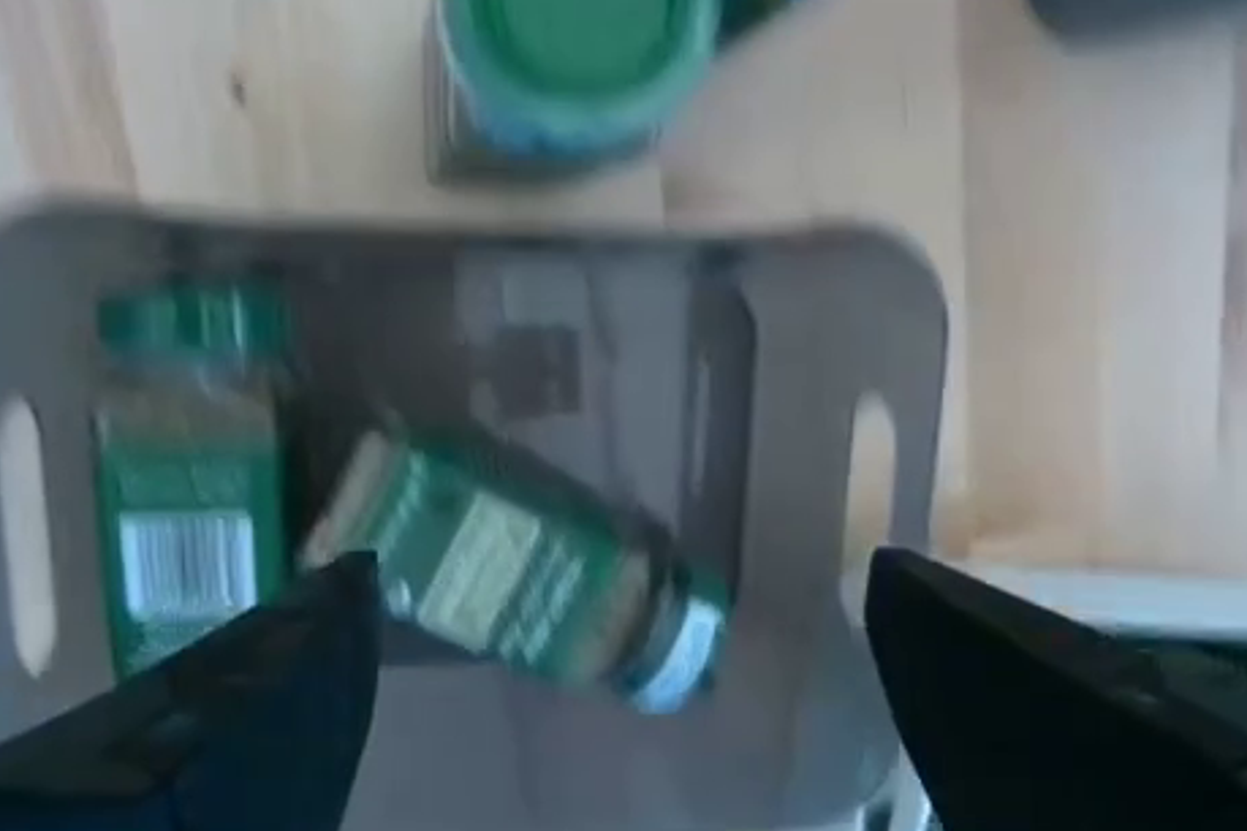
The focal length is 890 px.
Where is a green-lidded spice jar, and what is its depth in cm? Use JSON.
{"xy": [186, 425], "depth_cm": 20.5}
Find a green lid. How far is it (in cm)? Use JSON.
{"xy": [221, 321], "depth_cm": 21.6}
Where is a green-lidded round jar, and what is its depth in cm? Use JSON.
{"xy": [571, 33], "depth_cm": 14.1}
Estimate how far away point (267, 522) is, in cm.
20.9
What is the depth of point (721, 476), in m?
0.272
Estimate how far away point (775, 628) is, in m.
0.285
